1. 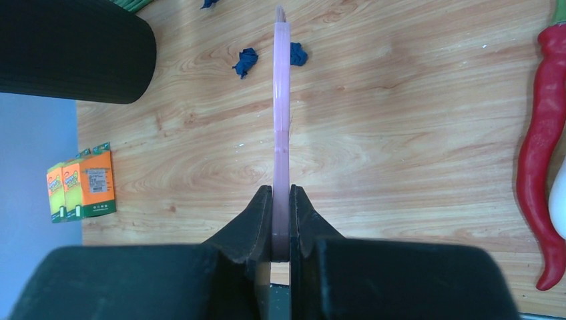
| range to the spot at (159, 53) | 22.1 inches. |
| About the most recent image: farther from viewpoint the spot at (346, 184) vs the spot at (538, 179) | The spot at (346, 184). |
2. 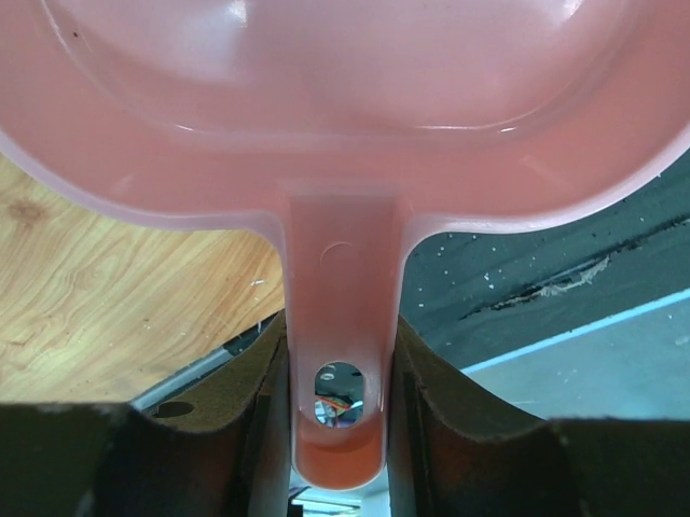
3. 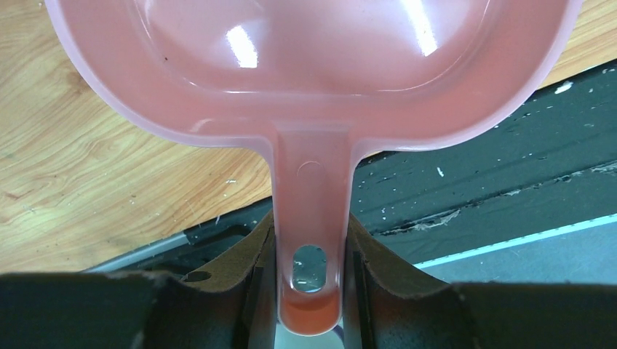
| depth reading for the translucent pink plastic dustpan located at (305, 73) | 4.6 inches. |
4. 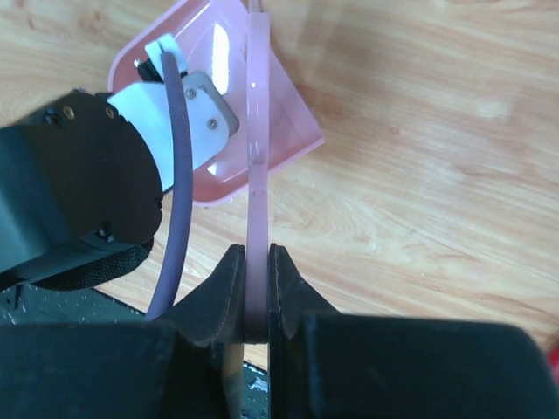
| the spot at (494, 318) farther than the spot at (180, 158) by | 5.9 inches. |
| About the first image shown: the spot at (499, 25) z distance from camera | 11.3 inches. |
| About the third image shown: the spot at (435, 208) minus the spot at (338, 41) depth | 3.9 inches. |
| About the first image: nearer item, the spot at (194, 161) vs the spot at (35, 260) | The spot at (194, 161). |
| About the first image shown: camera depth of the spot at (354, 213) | 14.2 inches. |
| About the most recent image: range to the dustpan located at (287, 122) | 11.8 inches. |
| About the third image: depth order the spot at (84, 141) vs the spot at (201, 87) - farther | The spot at (84, 141). |
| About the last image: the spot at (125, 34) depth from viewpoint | 12.6 inches. |
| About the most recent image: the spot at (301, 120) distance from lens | 11.7 inches. |
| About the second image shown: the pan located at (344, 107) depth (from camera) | 4.3 inches. |
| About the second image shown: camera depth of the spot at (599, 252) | 7.5 inches. |
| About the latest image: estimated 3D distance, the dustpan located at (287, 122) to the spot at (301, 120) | 0.4 inches. |
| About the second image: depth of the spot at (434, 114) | 4.3 inches. |
